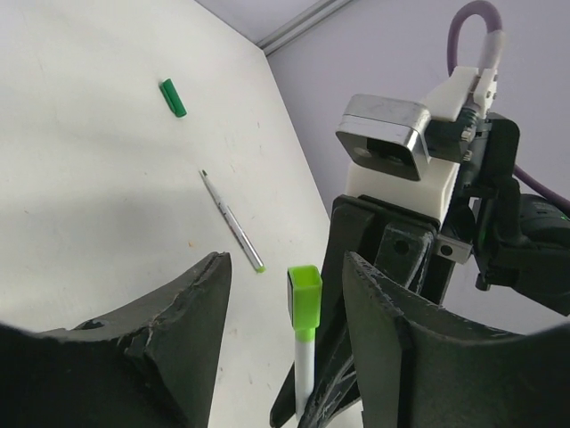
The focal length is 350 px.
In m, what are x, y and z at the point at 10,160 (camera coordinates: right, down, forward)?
(-0.173, -0.036, 0.218)

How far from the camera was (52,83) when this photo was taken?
0.264 meters

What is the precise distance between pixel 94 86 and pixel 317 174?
49.9cm

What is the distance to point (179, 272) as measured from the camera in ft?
1.004

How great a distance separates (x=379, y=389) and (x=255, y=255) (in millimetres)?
323

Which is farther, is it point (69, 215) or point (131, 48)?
point (131, 48)

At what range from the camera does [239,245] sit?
0.400m

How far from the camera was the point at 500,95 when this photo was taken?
60.4cm

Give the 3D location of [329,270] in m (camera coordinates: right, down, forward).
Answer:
(0.025, 0.030, 0.196)

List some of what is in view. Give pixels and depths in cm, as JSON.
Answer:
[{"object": "loose dark green cap", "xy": [174, 99], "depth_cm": 37.9}, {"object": "uncapped pen", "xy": [232, 224], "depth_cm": 39.6}]

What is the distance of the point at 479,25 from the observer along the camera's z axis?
60.8cm

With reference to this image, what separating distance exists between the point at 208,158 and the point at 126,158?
120 millimetres

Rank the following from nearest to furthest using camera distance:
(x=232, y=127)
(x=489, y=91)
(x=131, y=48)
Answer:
(x=489, y=91) < (x=131, y=48) < (x=232, y=127)

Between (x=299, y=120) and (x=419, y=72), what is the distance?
0.252 meters

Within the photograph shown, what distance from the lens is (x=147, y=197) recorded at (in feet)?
1.003

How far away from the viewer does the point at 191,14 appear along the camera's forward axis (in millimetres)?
507

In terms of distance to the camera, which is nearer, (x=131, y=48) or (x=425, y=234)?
(x=425, y=234)

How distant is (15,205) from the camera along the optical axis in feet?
0.691
